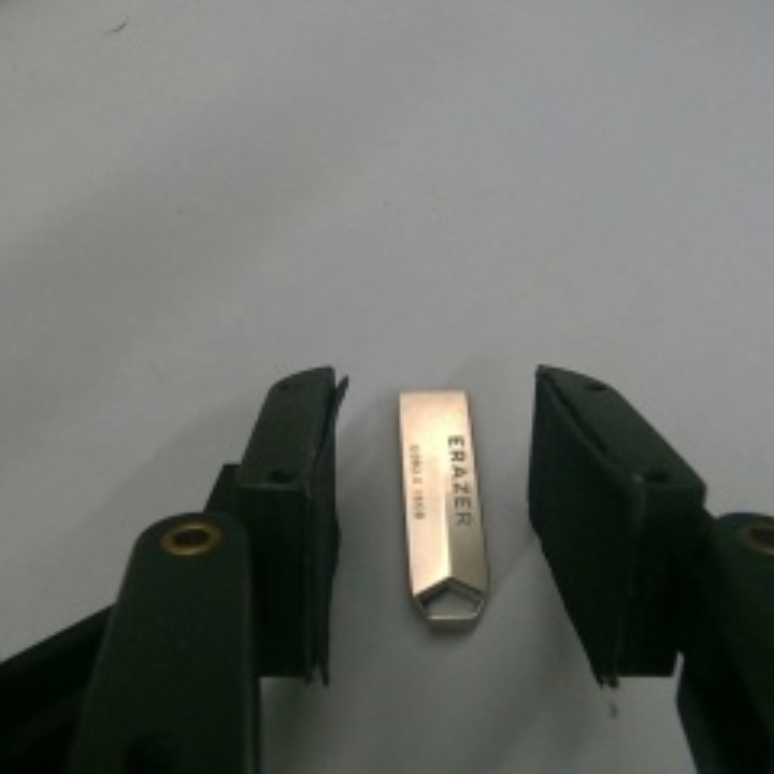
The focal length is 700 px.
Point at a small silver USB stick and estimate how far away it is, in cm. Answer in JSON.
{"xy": [443, 511], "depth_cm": 11.0}
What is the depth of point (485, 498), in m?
0.114
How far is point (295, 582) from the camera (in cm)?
7.3
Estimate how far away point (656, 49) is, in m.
0.170
